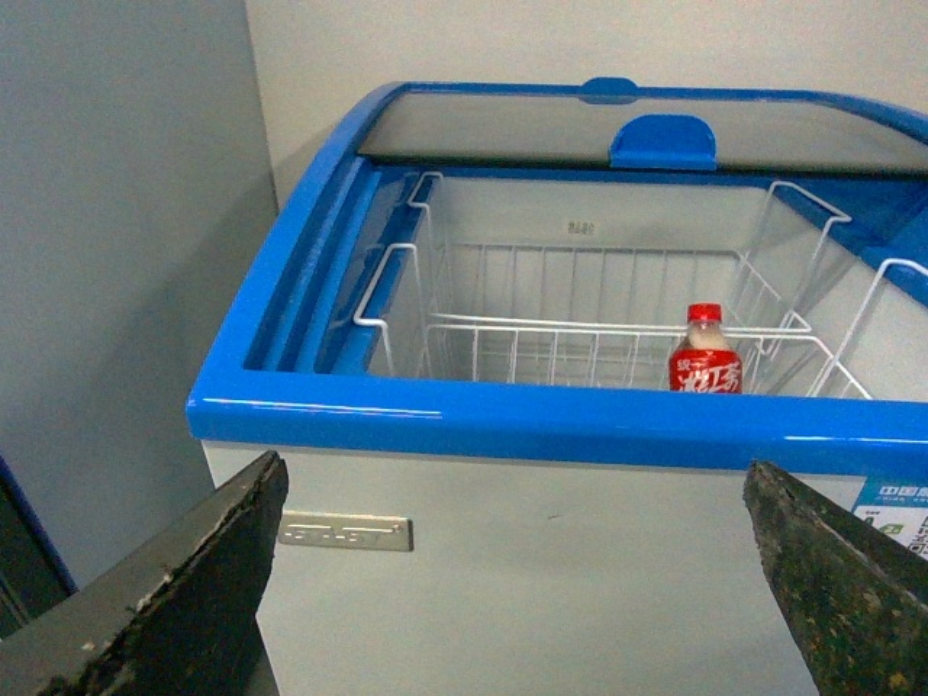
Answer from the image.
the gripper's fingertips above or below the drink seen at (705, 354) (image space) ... Below
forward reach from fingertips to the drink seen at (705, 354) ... 12.5 inches
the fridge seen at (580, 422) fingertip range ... 5.9 inches
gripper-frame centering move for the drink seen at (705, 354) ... Right by 7.2 inches; down by 6.2 inches
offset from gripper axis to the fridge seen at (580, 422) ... Right by 1.6 inches; down by 3.1 inches
